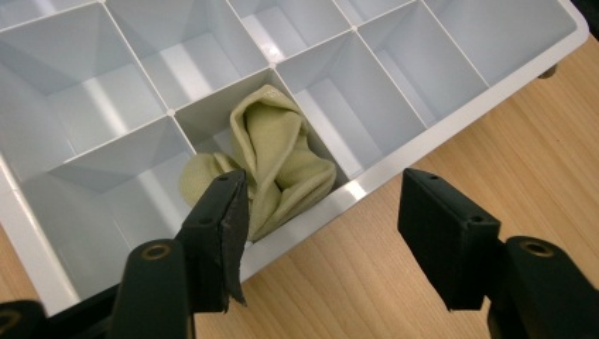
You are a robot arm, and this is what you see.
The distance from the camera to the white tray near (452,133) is 15 cm.
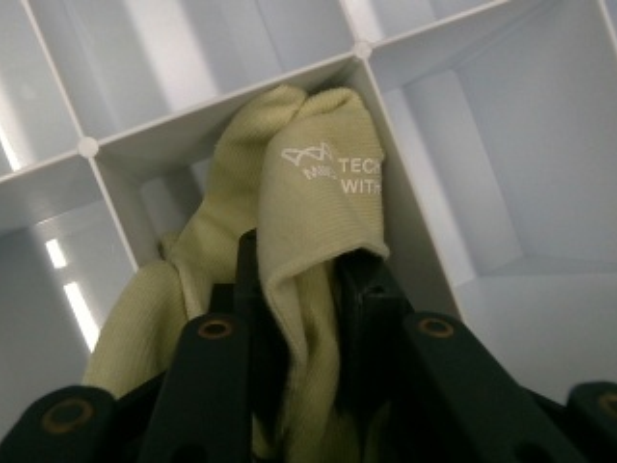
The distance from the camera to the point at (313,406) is 7 cm.
